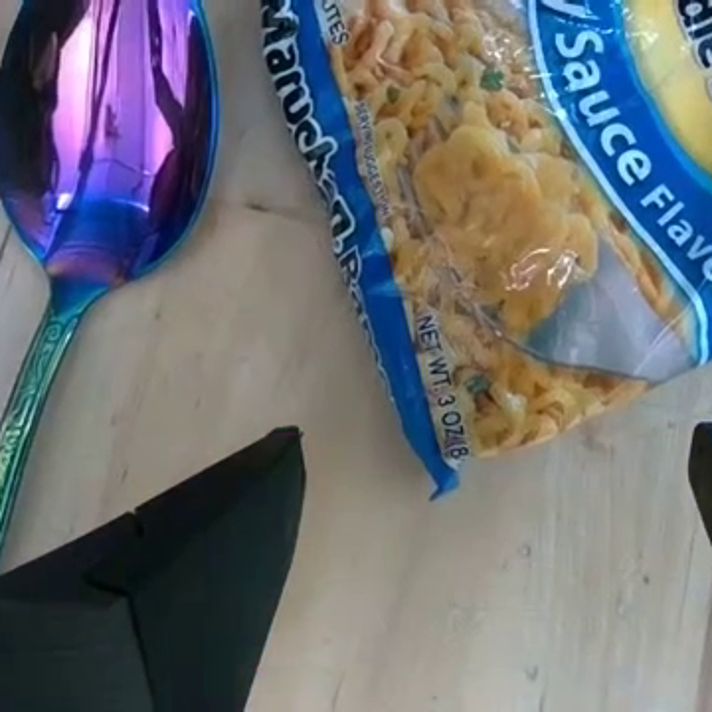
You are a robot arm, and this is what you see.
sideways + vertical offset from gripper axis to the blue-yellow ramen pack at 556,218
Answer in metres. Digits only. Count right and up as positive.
(0.008, 0.037)
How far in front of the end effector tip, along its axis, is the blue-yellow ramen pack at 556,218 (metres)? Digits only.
0.023
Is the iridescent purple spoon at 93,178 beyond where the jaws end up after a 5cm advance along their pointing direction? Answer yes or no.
no
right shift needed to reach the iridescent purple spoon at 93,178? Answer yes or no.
no
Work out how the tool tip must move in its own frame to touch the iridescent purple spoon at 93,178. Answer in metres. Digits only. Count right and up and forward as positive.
(-0.077, 0.044, 0.025)
